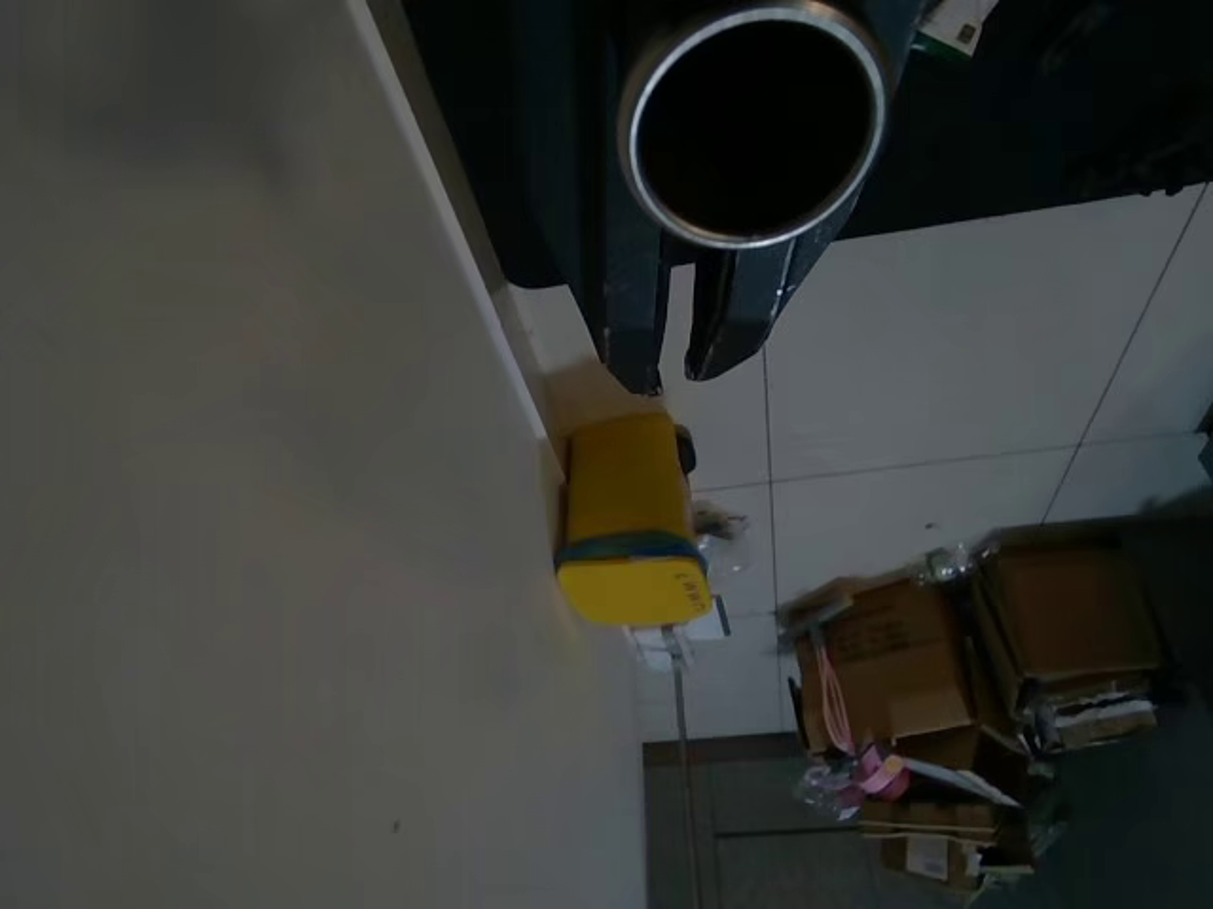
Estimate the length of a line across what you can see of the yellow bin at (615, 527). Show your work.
Actual span ≈ 17.9 cm
Edge pixels: (565, 538), (688, 512)
Span in pixels = √((688 - 565)² + (538 - 512)²) = 126 px
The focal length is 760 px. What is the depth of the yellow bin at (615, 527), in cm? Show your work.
Distance = focal length × actual span / span in pixels = 760 × 17.9 / 126 = 108.0 cm
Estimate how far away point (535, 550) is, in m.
1.004
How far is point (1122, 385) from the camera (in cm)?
114.4
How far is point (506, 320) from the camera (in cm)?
96.4
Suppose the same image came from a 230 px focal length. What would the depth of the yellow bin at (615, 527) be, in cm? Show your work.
Distance = focal length × actual span / span in pixels = 230 × 17.9 / 126 = 32.7 cm
